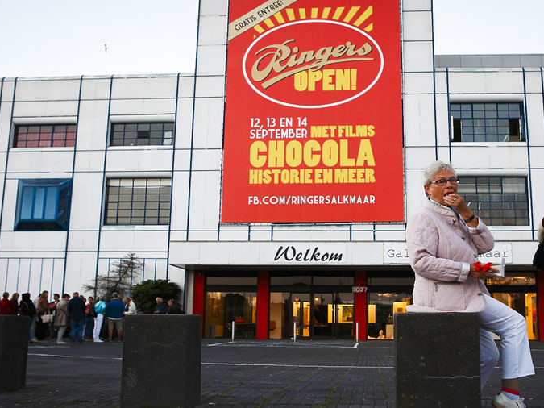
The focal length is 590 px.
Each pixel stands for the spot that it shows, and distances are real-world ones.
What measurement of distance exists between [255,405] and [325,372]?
3.95 m

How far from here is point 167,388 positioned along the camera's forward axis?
15.9 ft

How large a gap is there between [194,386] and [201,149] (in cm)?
2023

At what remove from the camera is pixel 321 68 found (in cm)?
2438

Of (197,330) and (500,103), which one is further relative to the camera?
(500,103)

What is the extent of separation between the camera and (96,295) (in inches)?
943

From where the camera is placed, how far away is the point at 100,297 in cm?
2189

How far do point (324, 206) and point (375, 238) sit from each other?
237cm

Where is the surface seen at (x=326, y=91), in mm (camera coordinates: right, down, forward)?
(2229, -4570, 24075)

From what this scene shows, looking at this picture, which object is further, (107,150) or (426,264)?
(107,150)

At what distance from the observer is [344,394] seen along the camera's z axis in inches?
233

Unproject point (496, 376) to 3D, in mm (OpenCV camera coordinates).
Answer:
(3089, 2364, 8079)

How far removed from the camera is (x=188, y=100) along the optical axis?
83.6ft

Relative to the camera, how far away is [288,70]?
24662 mm

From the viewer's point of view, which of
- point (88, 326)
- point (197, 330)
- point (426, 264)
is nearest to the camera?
point (426, 264)

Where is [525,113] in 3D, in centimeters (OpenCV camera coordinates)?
(1041, -372, 2408)

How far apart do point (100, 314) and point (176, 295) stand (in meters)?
3.43

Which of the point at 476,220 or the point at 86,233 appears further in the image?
the point at 86,233

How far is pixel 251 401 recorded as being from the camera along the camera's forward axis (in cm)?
543

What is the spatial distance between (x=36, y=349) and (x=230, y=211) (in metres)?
10.4

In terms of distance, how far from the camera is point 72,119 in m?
26.2

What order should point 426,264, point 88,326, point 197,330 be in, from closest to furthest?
point 426,264
point 197,330
point 88,326

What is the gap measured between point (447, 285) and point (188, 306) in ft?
70.1
